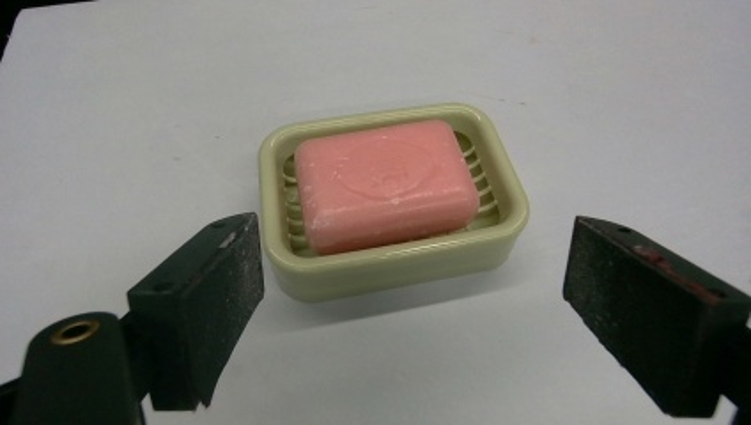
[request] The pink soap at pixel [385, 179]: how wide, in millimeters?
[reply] Around 74 millimeters.
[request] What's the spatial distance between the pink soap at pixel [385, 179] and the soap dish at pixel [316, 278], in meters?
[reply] Around 0.052 meters.
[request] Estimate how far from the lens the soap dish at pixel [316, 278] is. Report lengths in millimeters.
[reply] Around 164 millimeters.
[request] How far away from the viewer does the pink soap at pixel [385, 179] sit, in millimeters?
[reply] Around 166 millimeters.
